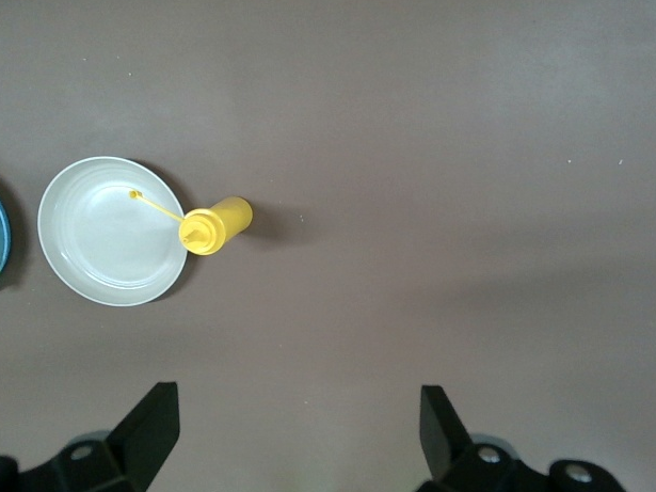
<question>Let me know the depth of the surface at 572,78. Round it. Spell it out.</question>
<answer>Fifty centimetres.</answer>
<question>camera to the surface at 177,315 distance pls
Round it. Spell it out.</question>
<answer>Fifty-nine centimetres.</answer>
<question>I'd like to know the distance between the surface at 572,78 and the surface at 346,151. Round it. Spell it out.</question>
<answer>Twenty-nine centimetres.</answer>
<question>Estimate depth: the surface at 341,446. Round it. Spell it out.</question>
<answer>Sixty-two centimetres.</answer>
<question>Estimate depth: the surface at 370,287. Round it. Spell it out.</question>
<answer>Fifty-seven centimetres.</answer>
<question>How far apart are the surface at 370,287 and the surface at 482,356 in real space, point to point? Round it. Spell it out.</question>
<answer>Nineteen centimetres.</answer>
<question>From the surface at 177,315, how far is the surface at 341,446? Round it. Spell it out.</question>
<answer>Thirty-one centimetres.</answer>
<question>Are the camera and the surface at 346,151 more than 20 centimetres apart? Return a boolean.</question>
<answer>True</answer>
